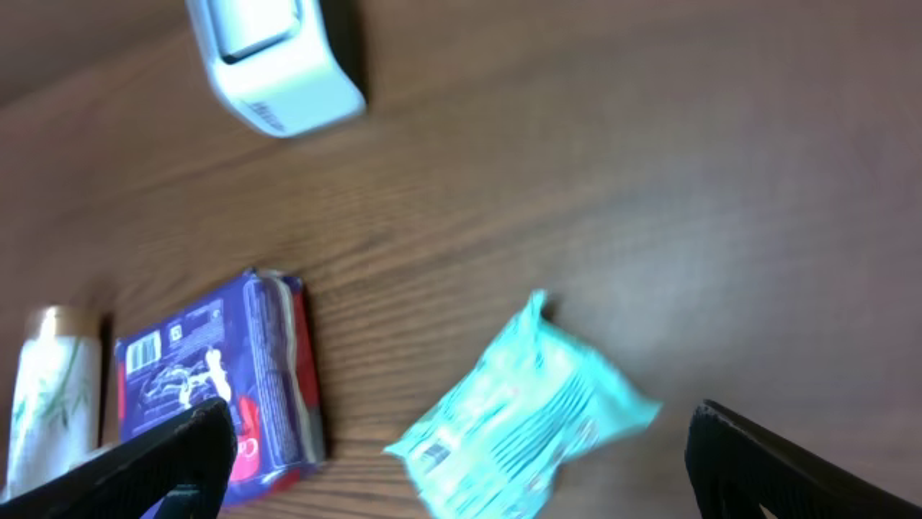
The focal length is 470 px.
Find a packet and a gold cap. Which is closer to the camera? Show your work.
Packet: pixel (228, 351), depth ≈ 26.8 cm
Gold cap: pixel (55, 322), depth ≈ 36.6 cm
Depths: 26.8 < 36.6
Closer to the camera: packet
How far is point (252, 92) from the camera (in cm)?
31.1
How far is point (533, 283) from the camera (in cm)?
26.7
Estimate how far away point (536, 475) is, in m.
0.241
